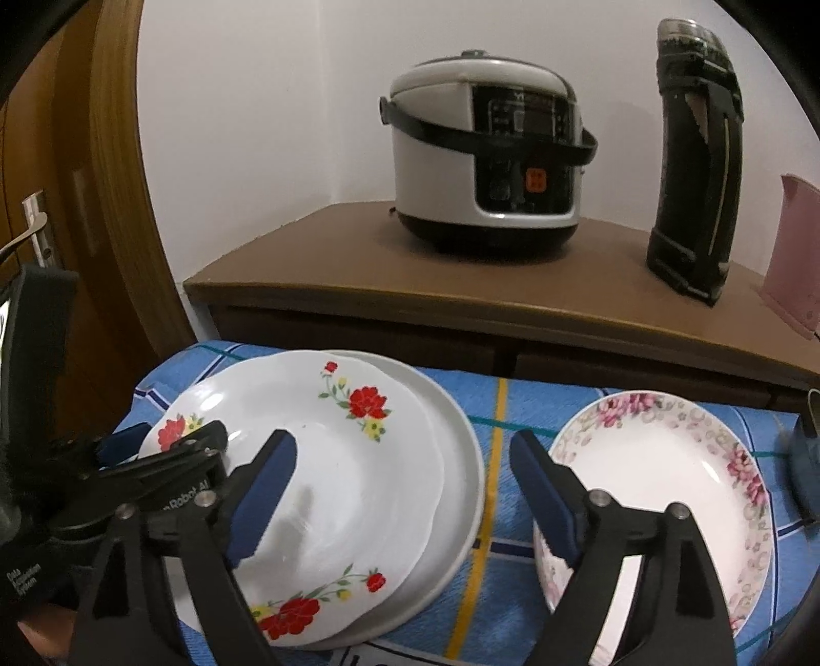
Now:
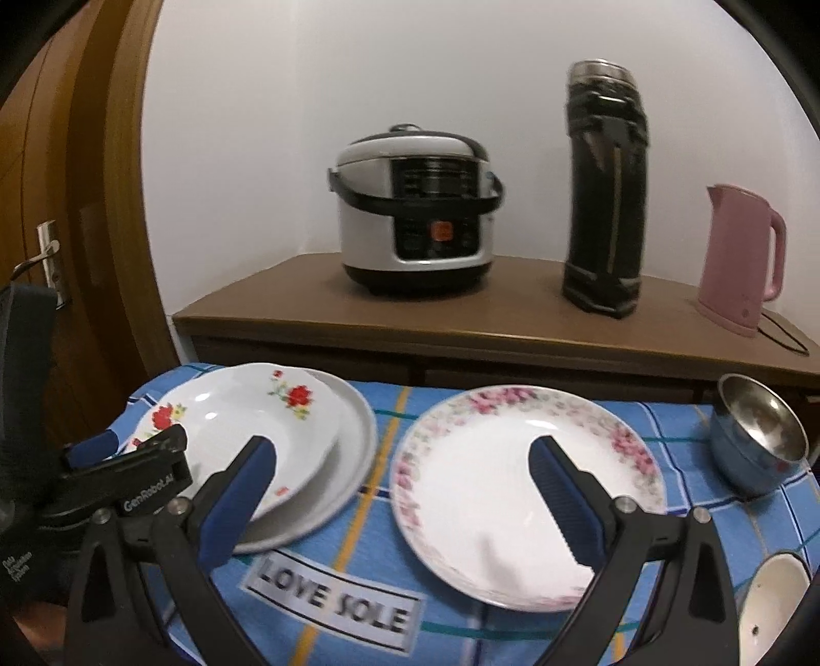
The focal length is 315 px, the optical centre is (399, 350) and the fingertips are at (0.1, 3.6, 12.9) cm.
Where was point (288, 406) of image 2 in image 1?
[350, 416]
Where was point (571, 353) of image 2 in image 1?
[681, 347]
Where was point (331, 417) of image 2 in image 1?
[417, 436]
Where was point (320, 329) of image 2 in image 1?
[380, 298]
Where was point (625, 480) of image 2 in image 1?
[737, 511]
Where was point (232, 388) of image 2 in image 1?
[271, 386]
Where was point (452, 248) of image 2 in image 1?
[542, 202]
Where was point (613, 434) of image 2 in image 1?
[730, 454]
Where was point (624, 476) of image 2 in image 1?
[736, 506]
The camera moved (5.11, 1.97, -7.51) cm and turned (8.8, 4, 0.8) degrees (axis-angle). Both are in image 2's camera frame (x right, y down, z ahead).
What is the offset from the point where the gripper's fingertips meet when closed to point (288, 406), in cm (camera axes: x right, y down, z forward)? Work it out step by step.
In image 1: (350, 416)
Lens distortion: small
Corrected for the turn = (350, 416) rotated by (-8.8, -4, -0.8) degrees = (326, 471)
Disparity in y = 471 - 406 = 65 px
Pixels from centre = 471 - 350 = 121 px
Depth = (focal length * move down - pixels from centre * move ahead) / disparity = (315 * 1.97 - 121 * (-7.51)) / 65 = (620.55 - (-908.71)) / 65 = 1529.26 / 65 = 23.5 cm
Right of the camera ~ -8.8 cm
Down from the camera ~ 4.5 cm
From the fingertips = (right, down, depth) - fingertips = (-8.8, 4.5, 23.5) - (0.1, 3.6, 12.9) = (-8.9, 0.9, 10.6) cm
Between the fingers? no
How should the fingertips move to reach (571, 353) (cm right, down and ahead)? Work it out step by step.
In image 1: (681, 347)
Lens distortion: too large to triangulate
Estimated depth ~ 26.4 cm
Right of the camera ~ 16.1 cm
Down from the camera ~ 0.3 cm
From the fingertips = (right, down, depth) - fingertips = (16.1, 0.3, 26.4) - (0.1, 3.6, 12.9) = (16.0, -3.3, 13.5) cm
Between the fingers? no
